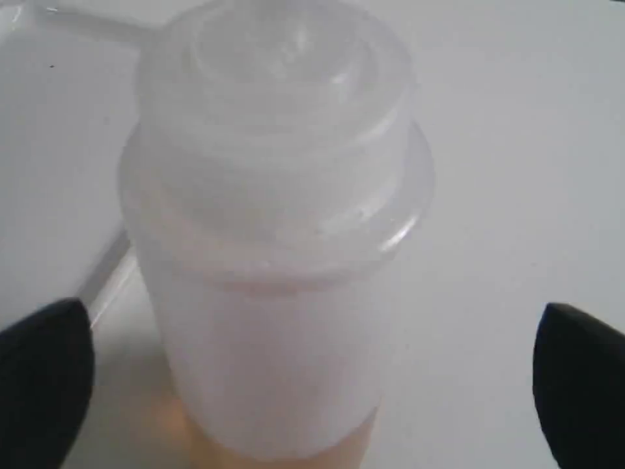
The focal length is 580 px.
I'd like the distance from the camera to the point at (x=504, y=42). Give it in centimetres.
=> 42.5 centimetres
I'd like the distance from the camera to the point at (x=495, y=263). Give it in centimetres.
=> 29.5 centimetres
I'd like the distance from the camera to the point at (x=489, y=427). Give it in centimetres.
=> 24.0 centimetres
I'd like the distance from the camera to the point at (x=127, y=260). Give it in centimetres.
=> 27.9 centimetres
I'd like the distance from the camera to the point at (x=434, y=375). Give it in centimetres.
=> 25.4 centimetres
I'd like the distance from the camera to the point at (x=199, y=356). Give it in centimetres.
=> 13.9 centimetres
